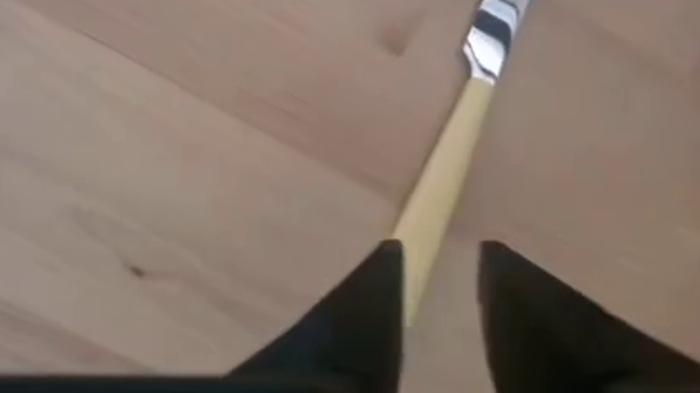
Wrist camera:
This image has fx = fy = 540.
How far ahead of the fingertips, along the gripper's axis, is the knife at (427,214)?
7.1 centimetres

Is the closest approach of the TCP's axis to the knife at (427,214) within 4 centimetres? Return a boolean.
true

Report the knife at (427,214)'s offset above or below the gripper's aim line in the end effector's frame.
down: 2.2 centimetres

